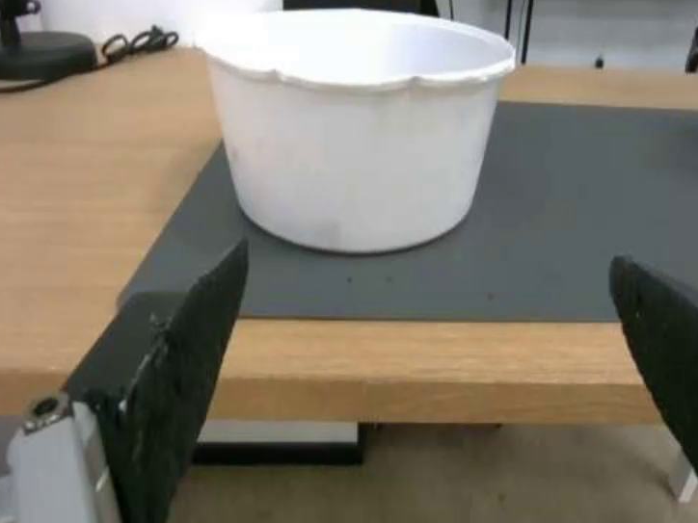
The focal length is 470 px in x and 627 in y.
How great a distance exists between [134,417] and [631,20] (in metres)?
3.509

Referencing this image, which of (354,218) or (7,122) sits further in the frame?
(7,122)

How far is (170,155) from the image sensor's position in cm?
45.8

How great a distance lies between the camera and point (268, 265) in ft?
1.027

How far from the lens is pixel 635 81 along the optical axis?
0.721 m

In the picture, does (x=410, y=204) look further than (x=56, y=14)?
No

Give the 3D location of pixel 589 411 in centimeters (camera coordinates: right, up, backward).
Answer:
(12.8, -6.0, -23.7)

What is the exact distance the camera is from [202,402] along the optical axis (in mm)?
106

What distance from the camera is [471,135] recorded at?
30.6 centimetres

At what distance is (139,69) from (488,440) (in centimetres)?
102.7

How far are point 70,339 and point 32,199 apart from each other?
0.171 m

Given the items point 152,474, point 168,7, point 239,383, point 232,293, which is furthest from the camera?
point 168,7

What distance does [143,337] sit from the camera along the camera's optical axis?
9.2cm

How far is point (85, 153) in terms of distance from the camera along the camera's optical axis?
461 mm

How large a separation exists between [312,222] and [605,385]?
0.616 ft

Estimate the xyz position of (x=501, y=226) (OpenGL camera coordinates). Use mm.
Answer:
(117, 20, -349)

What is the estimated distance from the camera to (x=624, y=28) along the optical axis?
2.849 metres

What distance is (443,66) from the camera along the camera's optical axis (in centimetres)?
41.3

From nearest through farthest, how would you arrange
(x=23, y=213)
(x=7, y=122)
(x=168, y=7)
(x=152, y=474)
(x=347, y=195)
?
1. (x=152, y=474)
2. (x=347, y=195)
3. (x=23, y=213)
4. (x=7, y=122)
5. (x=168, y=7)

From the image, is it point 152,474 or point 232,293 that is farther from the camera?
point 232,293

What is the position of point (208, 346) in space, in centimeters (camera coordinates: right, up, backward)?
(-3.1, -1.4, -10.8)

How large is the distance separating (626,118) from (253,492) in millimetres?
982

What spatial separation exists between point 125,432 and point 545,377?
0.689ft
